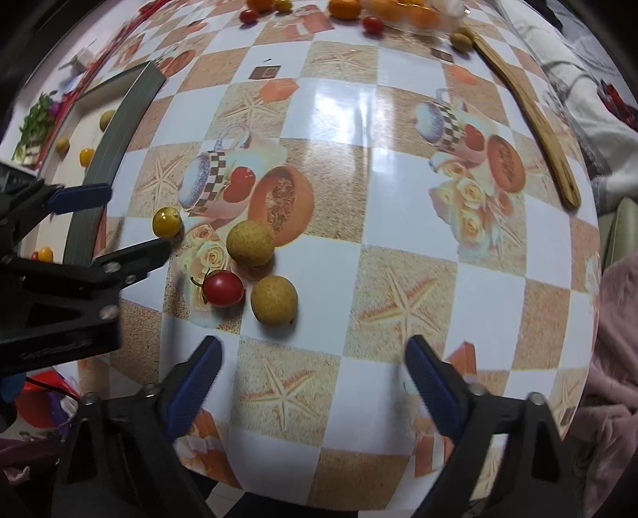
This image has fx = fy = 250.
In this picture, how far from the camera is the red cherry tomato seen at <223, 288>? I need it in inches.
roughly 5.0 in

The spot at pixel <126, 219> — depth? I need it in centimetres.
roughly 16.0 cm

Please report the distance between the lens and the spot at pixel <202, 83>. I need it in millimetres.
roughly 164 mm

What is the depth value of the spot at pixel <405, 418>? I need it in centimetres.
roughly 12.7 cm

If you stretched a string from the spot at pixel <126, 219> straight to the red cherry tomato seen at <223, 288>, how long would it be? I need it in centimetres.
roughly 12.5 cm

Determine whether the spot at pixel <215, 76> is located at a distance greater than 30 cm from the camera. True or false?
false

